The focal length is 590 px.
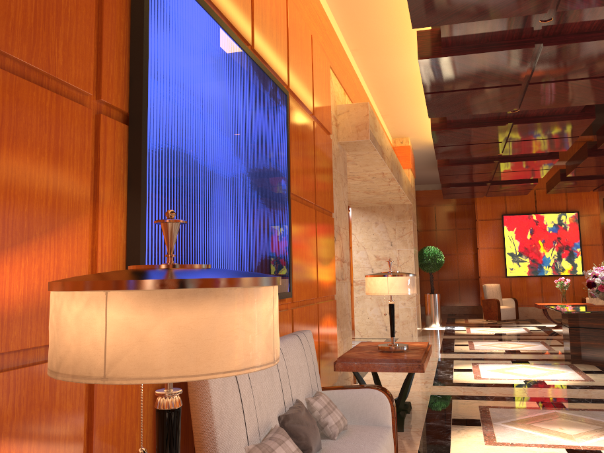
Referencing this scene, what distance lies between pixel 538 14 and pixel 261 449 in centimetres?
413

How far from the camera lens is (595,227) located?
15644 millimetres

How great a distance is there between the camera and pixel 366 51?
756 cm

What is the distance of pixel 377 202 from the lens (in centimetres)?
1178

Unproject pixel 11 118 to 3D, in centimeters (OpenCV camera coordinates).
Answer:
(-79, -30, 160)

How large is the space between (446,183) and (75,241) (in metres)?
12.7

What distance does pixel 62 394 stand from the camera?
1778mm

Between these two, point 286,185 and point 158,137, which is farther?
point 286,185

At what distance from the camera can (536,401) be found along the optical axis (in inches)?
229

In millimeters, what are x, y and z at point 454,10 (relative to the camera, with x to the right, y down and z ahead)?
(1180, -1666, 4431)

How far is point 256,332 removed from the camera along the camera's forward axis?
3.57 ft

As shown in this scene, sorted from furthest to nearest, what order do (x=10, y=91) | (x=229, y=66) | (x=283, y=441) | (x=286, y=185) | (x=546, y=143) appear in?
1. (x=546, y=143)
2. (x=286, y=185)
3. (x=229, y=66)
4. (x=283, y=441)
5. (x=10, y=91)

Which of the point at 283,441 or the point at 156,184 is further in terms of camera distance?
the point at 283,441

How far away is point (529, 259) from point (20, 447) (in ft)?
52.3

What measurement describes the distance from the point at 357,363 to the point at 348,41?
4222 mm

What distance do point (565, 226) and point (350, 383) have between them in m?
11.5

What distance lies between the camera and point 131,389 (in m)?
2.15

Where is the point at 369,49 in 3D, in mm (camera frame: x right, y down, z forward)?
(879, -2299, 7497)

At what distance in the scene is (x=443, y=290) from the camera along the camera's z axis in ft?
61.2

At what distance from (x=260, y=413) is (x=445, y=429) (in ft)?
9.21

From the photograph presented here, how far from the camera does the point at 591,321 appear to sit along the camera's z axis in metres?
7.93

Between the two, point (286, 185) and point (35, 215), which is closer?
point (35, 215)

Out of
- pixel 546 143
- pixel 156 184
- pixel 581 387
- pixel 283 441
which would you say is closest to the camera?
pixel 156 184
